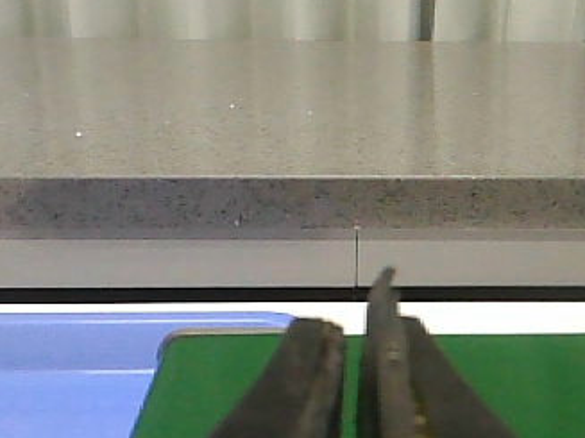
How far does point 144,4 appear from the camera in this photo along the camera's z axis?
1142 mm

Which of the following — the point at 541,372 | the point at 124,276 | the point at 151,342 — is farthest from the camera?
the point at 124,276

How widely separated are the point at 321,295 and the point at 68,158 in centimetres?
21.1

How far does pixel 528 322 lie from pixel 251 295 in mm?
199

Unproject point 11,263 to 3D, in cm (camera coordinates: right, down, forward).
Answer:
(-19.8, 3.1, 64.3)

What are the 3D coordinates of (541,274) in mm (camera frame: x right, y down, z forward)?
(178, 40, 622)

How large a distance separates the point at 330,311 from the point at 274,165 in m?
0.112

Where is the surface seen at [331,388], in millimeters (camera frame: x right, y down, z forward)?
(4, 19, 99)

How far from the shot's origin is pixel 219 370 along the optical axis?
417mm

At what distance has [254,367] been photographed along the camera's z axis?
1.374 feet

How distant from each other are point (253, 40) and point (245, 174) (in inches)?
22.84

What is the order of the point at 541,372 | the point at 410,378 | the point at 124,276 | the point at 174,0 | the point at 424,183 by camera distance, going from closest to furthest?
the point at 410,378 → the point at 541,372 → the point at 424,183 → the point at 124,276 → the point at 174,0

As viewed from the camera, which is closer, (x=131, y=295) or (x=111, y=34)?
(x=131, y=295)

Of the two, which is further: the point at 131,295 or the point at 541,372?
the point at 131,295

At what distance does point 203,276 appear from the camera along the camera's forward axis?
0.641 meters

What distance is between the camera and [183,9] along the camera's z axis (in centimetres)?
114.2

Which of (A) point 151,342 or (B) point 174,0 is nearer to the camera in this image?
(A) point 151,342

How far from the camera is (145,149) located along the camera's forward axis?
0.677 metres

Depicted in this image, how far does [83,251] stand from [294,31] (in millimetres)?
596

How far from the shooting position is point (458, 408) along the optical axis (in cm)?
8.7

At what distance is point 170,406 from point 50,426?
0.446 feet

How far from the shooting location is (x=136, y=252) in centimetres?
63.6

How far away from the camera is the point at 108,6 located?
114.5cm
